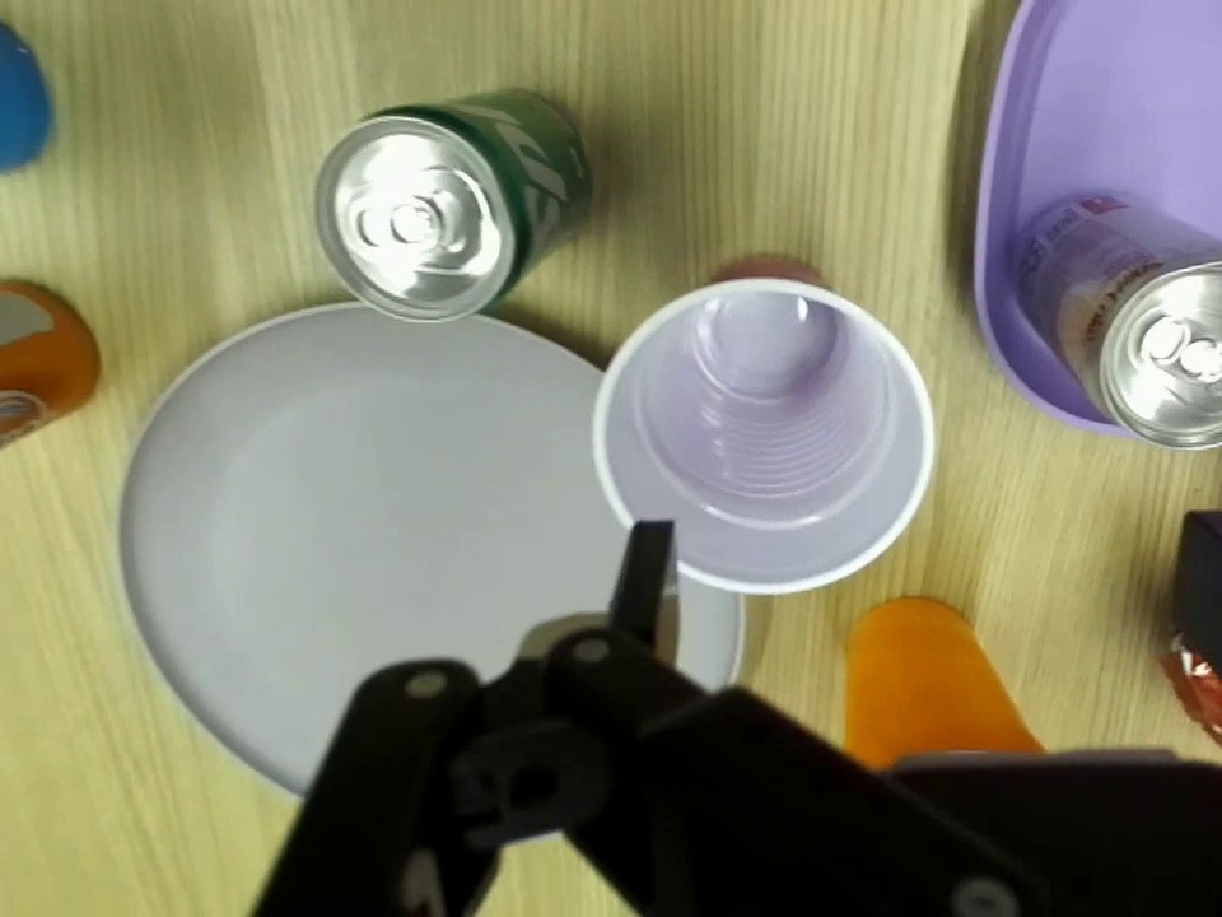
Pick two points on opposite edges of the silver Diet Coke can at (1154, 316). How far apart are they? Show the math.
Actual size ≈ 5.7 cm
Endpoints: (1097, 405), (1207, 235)
Apparent size = √((1207 − 1097)² + (405 − 235)²) = 202 px
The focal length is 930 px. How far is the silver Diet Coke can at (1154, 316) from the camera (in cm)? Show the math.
Depth = focal length × actual size / apparent size = 930 × 5.7 / 202 = 26.2 cm
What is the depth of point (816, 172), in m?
0.341
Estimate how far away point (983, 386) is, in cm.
37.1
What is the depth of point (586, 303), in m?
0.363
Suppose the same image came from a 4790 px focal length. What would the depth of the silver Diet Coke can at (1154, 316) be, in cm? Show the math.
Depth = focal length × actual size / apparent size = 4790 × 5.7 / 202 = 135.2 cm
